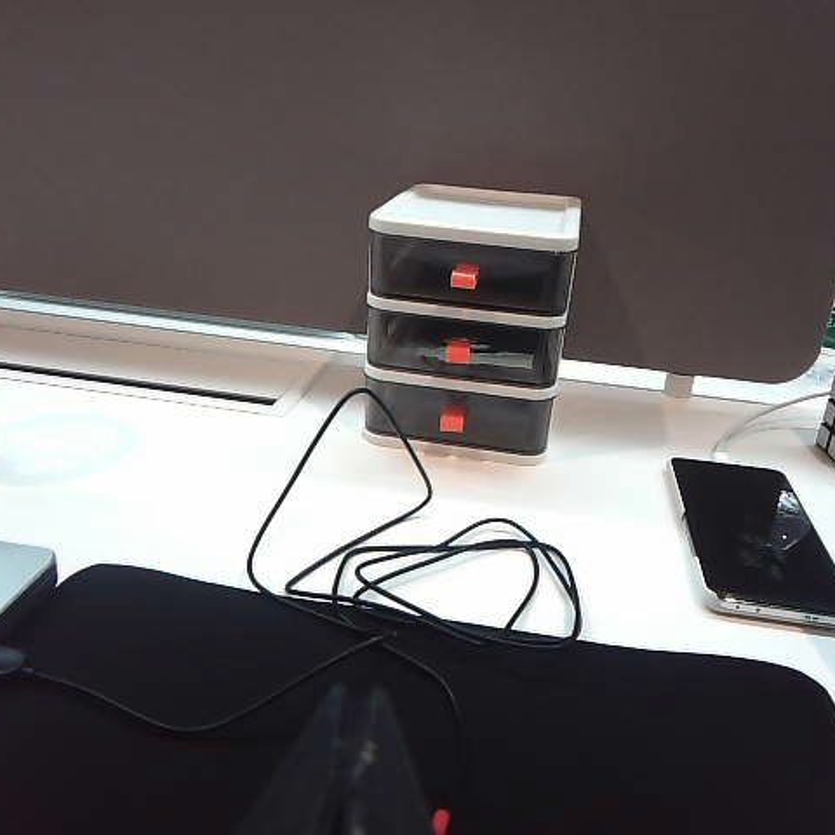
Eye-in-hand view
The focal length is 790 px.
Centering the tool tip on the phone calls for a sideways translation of eighteen centimetres right.
